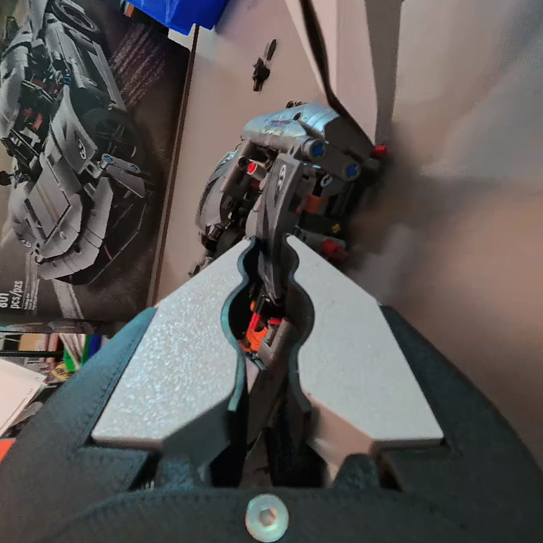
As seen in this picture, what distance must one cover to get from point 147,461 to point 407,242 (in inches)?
5.13

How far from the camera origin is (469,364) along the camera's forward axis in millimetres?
123

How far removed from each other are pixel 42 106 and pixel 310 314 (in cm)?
44.7

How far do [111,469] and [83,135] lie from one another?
0.455 m

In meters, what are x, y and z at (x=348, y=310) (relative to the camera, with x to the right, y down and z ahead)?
(0.021, 0.010, 0.093)

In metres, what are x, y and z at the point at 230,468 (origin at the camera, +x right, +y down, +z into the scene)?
(-0.021, 0.099, 0.174)

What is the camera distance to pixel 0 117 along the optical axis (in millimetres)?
374

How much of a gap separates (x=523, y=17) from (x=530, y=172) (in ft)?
0.191

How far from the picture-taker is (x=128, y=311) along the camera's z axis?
46.7 centimetres

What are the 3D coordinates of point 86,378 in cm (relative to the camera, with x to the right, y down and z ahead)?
(-4.0, 2.3, 7.4)

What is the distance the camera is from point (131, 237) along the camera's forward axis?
46.0 centimetres

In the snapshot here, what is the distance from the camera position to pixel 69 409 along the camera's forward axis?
68 millimetres

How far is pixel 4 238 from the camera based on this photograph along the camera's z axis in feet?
1.266

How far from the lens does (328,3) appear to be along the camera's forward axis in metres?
0.093

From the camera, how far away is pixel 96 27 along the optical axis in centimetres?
41.6

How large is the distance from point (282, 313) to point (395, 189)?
77 millimetres

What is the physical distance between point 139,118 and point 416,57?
38.6 centimetres

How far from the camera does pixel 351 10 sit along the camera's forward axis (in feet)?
0.293
